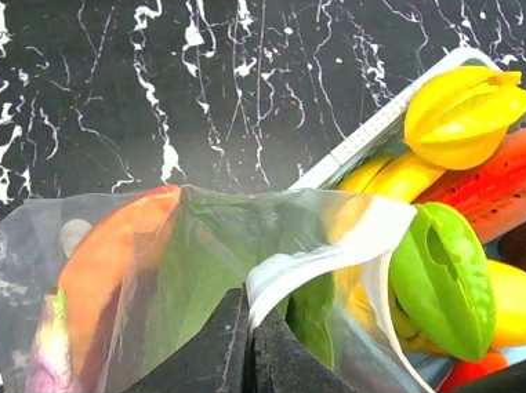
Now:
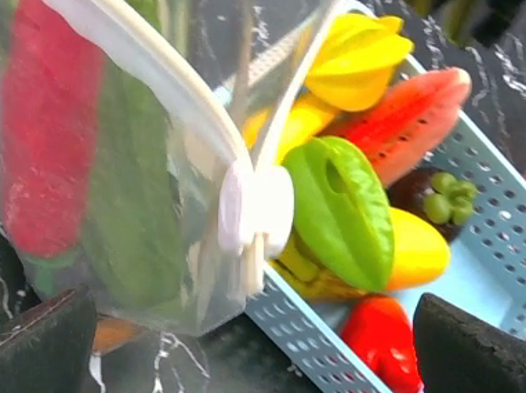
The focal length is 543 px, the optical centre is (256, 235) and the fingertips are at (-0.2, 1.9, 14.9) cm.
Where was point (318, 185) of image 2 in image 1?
[419, 253]
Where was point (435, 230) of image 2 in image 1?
out of view
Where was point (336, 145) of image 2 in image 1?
[439, 212]
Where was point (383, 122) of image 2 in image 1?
[495, 180]
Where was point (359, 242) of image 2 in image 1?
[456, 314]
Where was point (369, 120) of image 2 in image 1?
[481, 175]
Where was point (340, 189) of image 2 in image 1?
[440, 260]
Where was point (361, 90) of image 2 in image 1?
[471, 150]
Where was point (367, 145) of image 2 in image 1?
[477, 203]
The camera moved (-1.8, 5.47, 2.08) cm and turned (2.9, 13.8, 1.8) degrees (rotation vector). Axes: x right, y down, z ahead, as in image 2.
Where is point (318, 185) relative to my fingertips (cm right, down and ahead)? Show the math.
In image 1: (419, 253)
Lens distortion: small
With the camera's turn undone = (419, 253) rotated by (-2.9, -13.8, -1.8) degrees = (285, 276)
Shift in y = 276 − 185 = 91 px
Pixels from centre = 276 − 235 = 41 px
Depth = (focal length × move down − pixels from centre × move ahead) / shift = (543 × 5.47 − 41 × 2.08) / 91 = (2970.21 − 85.28) / 91 = 2884.93 / 91 = 31.7 cm
Right of the camera = (x − centre x) × depth / focal length = (318 − 256) × 31.7 / 543 = 3.6 cm
Down from the camera = (y − centre y) × depth / focal length = (185 − 235) × 31.7 / 543 = -2.9 cm
From the fingertips = (right, down, depth) − fingertips = (3.6, -2.9, 31.7) − (-0.2, 1.9, 14.9) = (3.8, -4.8, 16.8) cm
Would closing now pinch that exact spot? no
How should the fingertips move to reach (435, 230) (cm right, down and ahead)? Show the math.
In image 1: out of view, so can't triangulate
Depth ≈ 37.5 cm
Right of the camera = (x − centre x) × depth / focal length = (435 − 256) × 37.5 / 543 = 12.4 cm
Down from the camera = (y − centre y) × depth / focal length = (230 − 235) × 37.5 / 543 = -0.3 cm
From the fingertips = (right, down, depth) − fingertips = (12.4, -0.3, 37.5) − (-0.2, 1.9, 14.9) = (12.6, -2.2, 22.6) cm
Would closing now pinch that exact spot? no
